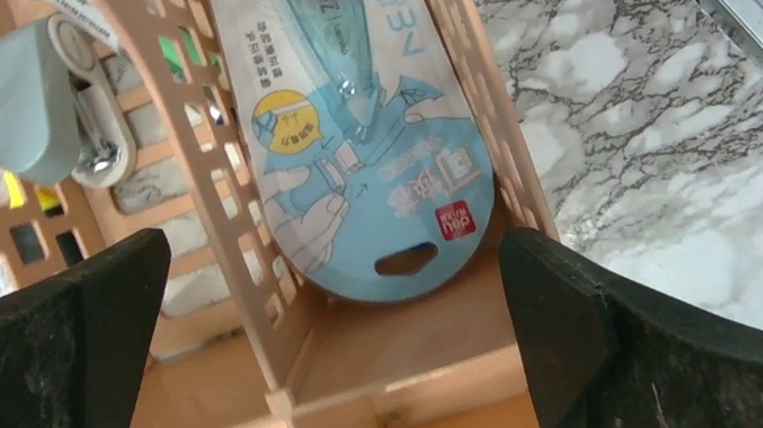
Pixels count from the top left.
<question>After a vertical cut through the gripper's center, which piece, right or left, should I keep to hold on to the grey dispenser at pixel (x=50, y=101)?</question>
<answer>left</answer>
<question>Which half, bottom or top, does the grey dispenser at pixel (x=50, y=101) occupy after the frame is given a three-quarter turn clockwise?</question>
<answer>bottom</answer>
